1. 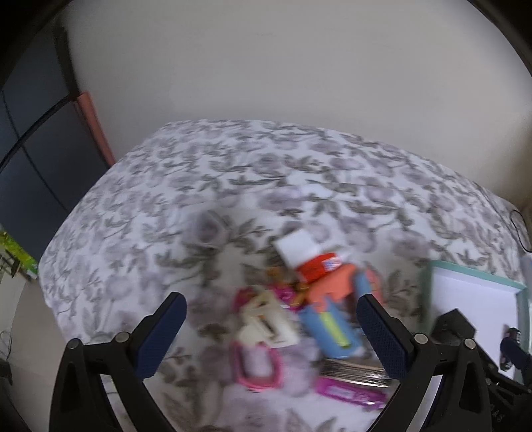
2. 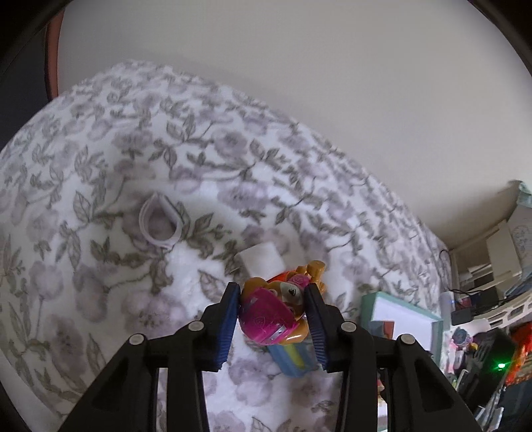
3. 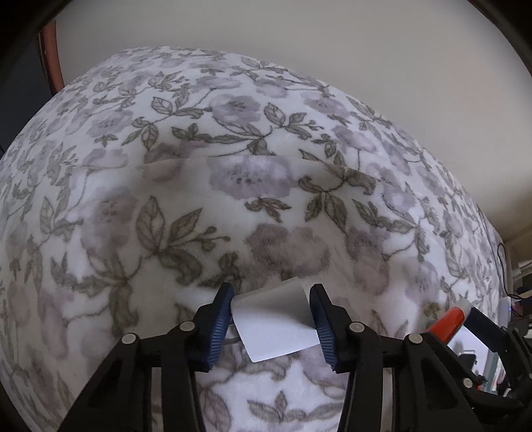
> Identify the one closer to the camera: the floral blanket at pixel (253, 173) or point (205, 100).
floral blanket at pixel (253, 173)
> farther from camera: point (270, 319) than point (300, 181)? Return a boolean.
False
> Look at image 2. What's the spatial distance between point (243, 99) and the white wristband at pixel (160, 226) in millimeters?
352
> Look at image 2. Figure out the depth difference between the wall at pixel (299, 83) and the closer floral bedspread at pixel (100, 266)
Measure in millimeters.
198
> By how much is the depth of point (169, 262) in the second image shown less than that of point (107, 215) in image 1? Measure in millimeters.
146
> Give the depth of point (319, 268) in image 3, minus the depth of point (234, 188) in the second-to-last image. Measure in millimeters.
-111
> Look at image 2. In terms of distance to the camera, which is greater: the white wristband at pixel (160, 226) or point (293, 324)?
white wristband at pixel (160, 226)
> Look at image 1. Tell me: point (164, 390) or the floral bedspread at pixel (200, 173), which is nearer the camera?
point (164, 390)
